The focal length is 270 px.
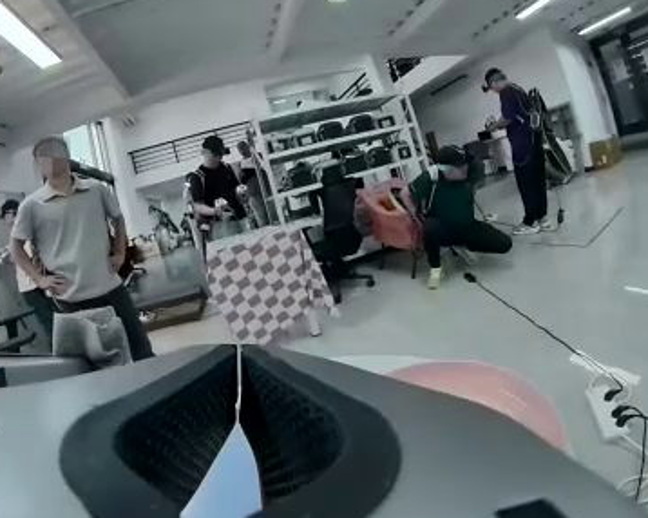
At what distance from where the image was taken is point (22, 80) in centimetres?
122.6

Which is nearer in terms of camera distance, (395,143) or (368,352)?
(368,352)

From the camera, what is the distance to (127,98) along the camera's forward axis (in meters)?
2.23

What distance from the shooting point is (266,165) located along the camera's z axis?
2.53 meters

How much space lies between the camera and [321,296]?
177.6cm

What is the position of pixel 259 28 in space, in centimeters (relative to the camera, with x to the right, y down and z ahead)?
(-53.7, -244.2, 224.8)

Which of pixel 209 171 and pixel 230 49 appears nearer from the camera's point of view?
pixel 209 171

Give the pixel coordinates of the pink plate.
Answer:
[482,397]

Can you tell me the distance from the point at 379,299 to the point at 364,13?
309.1cm

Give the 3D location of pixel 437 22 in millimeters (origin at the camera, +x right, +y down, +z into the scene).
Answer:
(1753, -3005, 2938)

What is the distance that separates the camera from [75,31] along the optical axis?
101.8 centimetres

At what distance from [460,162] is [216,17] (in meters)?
2.46

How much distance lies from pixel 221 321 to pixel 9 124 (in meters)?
3.67

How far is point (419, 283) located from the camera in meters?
2.29

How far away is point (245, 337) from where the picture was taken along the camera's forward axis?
5.363ft

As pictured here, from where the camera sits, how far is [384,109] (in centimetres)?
331.0

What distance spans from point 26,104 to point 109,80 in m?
1.19
